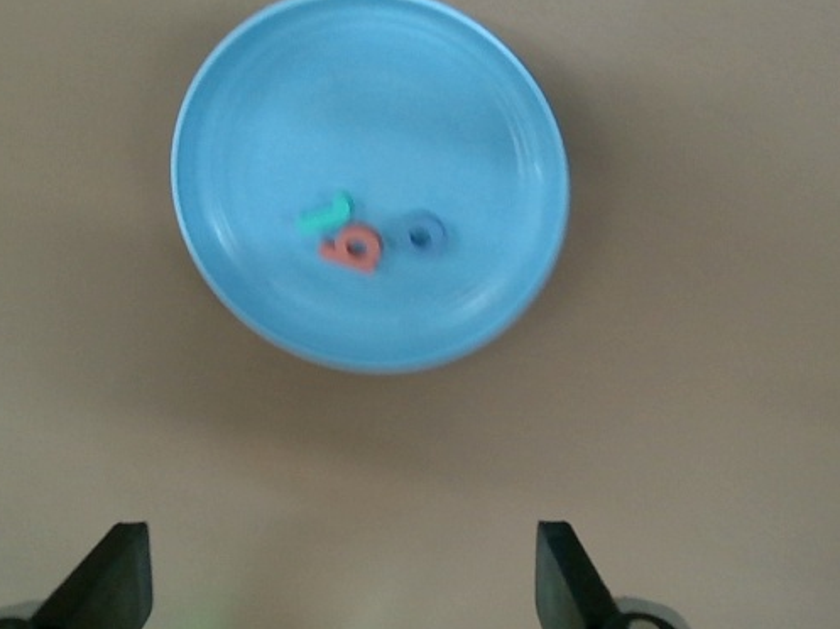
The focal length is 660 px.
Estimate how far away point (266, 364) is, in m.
0.405
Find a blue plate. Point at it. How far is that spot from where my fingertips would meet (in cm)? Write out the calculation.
Where the fingertips would meet: pixel (346, 535), depth ~ 16.4 cm
Blue plate: pixel (372, 98), depth ~ 32.0 cm
Ahead = object depth - fingertip depth = 32.0 - 16.4 = 15.6 cm
Right of the fingertips ~ 0.3 cm
Down from the fingertips ~ -15.5 cm
Distance = sqrt(ahead**2 + right**2 + down**2) = sqrt(15.6**2 + 0.3**2 + (-15.5)**2) = 22.0 cm
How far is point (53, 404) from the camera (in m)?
0.437
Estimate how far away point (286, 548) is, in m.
0.477
